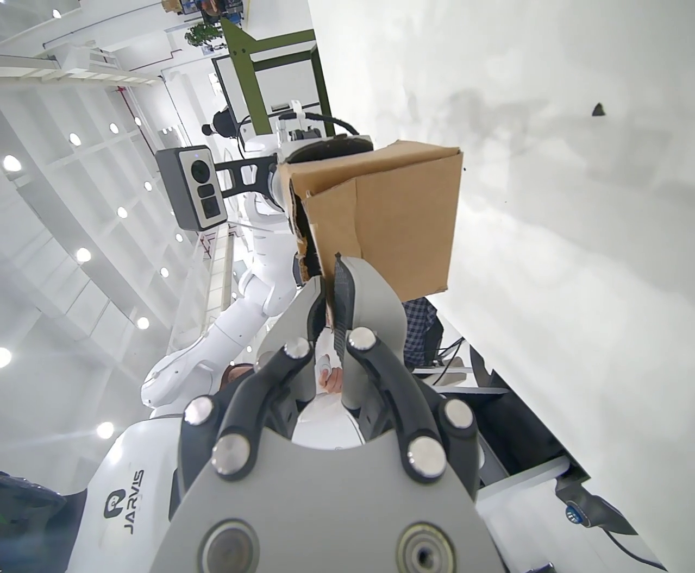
Please report the distance between the lens and the carton seen at 392,216. Report lengths in mm. 129 millimetres
Tell me if the surface at 400,219 is beyond 65 millimetres from the camera. yes
Which is the more distant of the surface at 406,139 and the surface at 169,294? the surface at 169,294
Tell me the distance between the camera and the surface at 517,286. Report lengths in mm. 254 millimetres
Estimate the camera's range to the surface at 107,172. Report lengths in mm. 4258 millimetres
